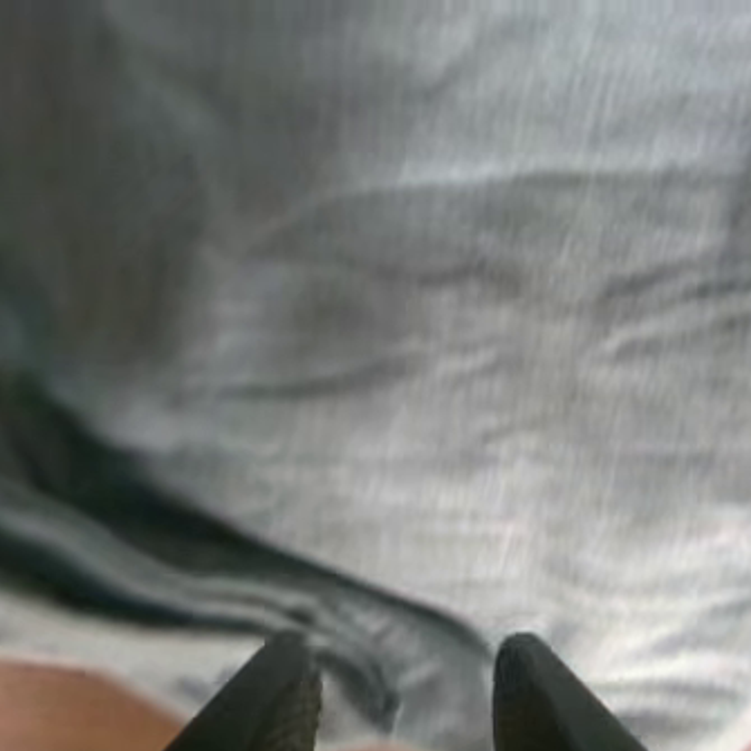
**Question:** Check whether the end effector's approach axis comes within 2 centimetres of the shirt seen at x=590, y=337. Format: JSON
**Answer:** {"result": false}

